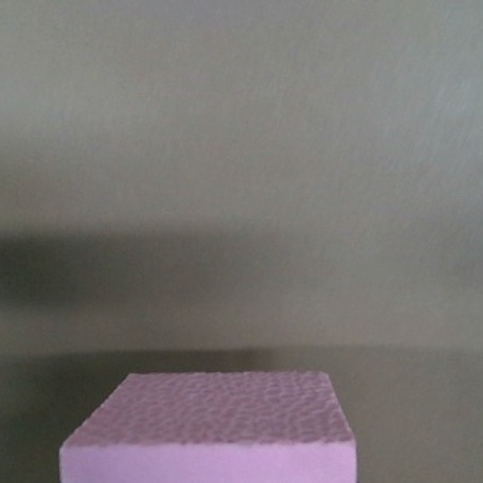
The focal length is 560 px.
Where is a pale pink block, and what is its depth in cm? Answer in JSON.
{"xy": [245, 450], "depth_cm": 10.8}
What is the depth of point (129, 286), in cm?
22.1
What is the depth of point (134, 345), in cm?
22.5
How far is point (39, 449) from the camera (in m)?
0.236
